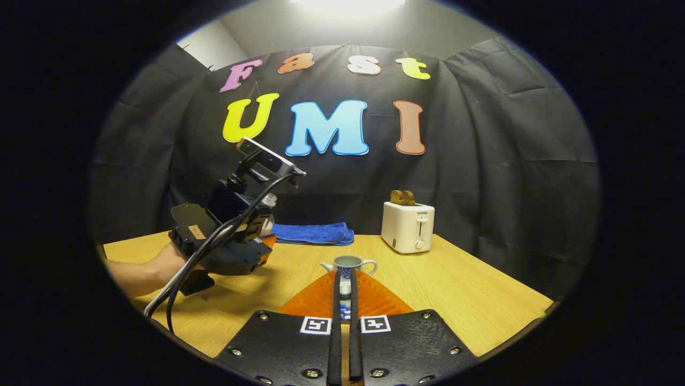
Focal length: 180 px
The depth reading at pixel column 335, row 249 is 55.2 cm.
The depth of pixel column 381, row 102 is 68.6 cm.
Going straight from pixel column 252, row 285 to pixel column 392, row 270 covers 33.5 cm.
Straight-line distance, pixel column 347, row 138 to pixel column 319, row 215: 39.6 cm.
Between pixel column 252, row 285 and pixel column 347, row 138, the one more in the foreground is pixel column 252, row 285.
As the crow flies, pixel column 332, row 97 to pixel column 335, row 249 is 74.3 cm.
